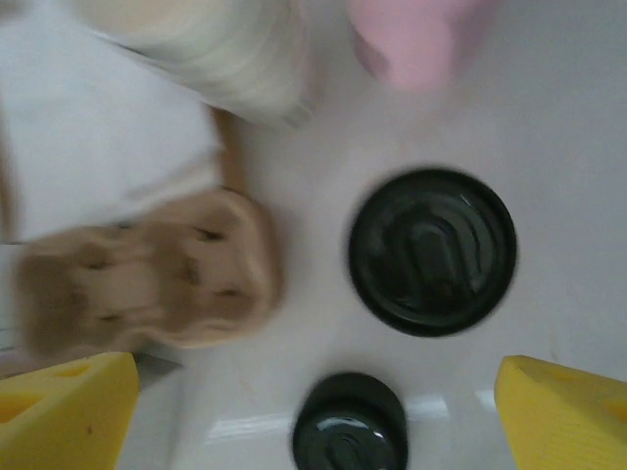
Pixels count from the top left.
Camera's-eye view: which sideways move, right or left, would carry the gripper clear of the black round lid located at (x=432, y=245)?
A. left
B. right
A. left
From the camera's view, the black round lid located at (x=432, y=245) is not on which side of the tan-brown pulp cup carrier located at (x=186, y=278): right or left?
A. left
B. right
A. left
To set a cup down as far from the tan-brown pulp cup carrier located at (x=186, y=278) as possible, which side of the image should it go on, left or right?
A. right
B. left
A. right
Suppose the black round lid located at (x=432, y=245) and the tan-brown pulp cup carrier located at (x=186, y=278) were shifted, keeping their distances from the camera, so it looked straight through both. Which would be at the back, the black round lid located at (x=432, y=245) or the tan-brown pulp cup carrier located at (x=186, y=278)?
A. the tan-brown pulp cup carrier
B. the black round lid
A. the tan-brown pulp cup carrier
